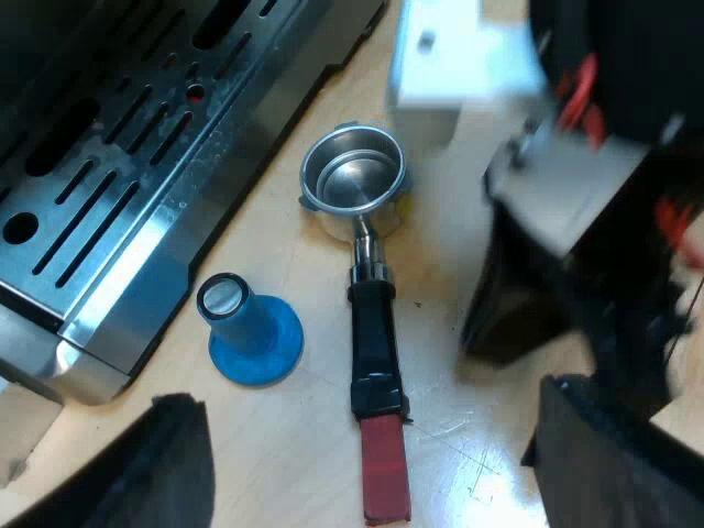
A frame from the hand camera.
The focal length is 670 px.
* **depth at point (69, 89) (inches):** 15
* **3D distance between point (138, 312) and point (69, 89) (inches):** 6
* **line length point (26, 447) to point (298, 464) (inches):** 6
* **lens-to-point (276, 320) distance (inches):** 14
* **deeper object, point (298, 464) vs point (520, 35):** point (298, 464)
* **point (26, 447) z-depth (inches):** 14
* **point (138, 312) depth value (inches):** 14
